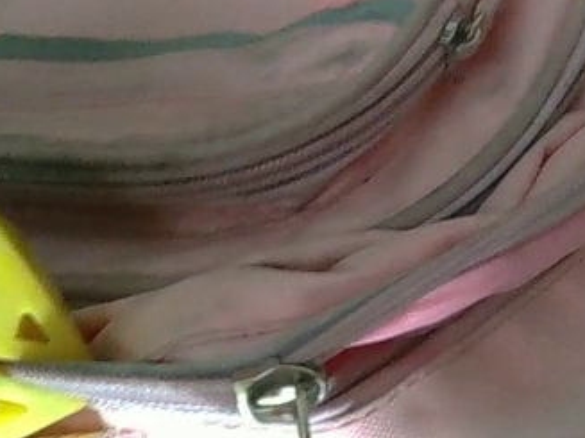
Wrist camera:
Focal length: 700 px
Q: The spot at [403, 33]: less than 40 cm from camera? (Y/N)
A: Y
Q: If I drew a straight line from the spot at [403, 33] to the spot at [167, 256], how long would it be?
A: 7.3 cm
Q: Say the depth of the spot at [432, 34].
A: 16.3 cm
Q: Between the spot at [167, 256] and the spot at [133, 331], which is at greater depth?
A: The spot at [167, 256]
